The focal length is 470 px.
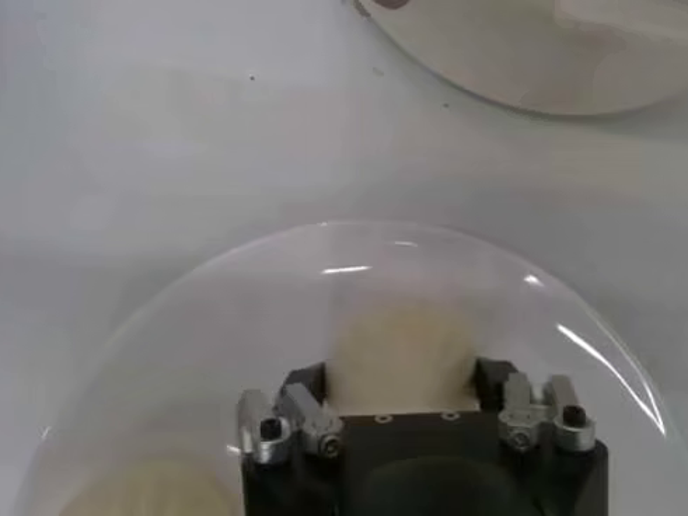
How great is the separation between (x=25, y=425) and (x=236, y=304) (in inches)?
4.65

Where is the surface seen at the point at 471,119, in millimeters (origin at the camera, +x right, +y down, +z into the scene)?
(73, -79, 262)

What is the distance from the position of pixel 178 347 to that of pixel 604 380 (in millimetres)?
210

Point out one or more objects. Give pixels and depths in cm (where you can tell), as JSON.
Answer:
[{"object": "plate", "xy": [178, 338], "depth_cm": 22.8}, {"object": "baozi", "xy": [400, 349]}]

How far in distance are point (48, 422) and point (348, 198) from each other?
187 millimetres

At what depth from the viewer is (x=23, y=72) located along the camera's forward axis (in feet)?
0.88

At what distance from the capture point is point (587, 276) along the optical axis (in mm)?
247

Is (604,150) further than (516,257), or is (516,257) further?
(604,150)

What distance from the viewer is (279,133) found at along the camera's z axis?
0.26 meters

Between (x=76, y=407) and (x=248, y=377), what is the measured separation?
0.08 metres

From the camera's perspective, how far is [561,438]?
0.14m

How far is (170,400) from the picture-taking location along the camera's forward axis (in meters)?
0.23

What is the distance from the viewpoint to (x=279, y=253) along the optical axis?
23.5 cm

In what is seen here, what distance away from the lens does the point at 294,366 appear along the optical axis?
23.8 cm

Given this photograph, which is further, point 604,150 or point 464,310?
point 604,150

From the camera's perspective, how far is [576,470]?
0.14 metres

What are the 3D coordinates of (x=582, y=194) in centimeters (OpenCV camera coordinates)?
(13.6, -3.6, 25.5)
